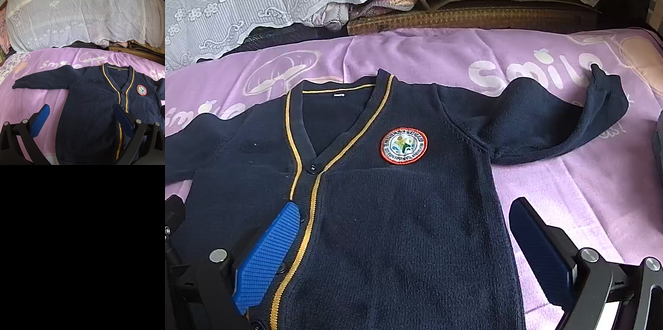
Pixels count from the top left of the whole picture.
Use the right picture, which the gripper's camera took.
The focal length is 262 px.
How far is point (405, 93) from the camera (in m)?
0.355
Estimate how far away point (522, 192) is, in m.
0.225
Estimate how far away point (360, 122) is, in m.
0.317
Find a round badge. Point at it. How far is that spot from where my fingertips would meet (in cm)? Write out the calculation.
Where the fingertips would meet: at (407, 199), depth ≈ 12.9 cm
Round badge: at (404, 146), depth ≈ 28.3 cm
Forward = object depth − fingertip depth = 28.3 − 12.9 = 15.4 cm
Right of the fingertips ≈ -0.2 cm
Down from the fingertips ≈ -1.7 cm
Distance = √(forward² + right² + down²) = √(15.4² + (-0.2)² + (-1.7)²) = 15.5 cm
